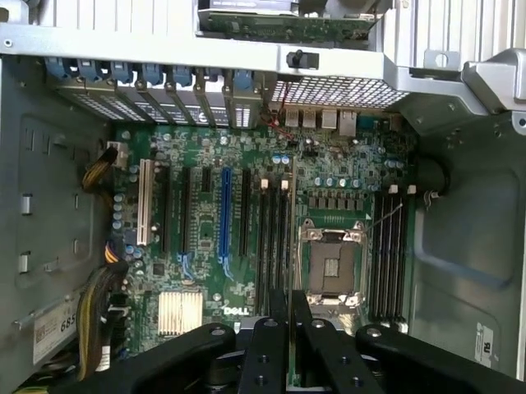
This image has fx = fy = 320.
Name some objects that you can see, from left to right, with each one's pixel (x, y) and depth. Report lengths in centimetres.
- black power cable bundle: [90, 182], 26.7 cm
- black power cable bundle: [94, 322], 25.6 cm
- green circuit board: [270, 28], 30.2 cm
- green circuit board: [334, 179], 34.9 cm
- metal computer case: [444, 71], 21.7 cm

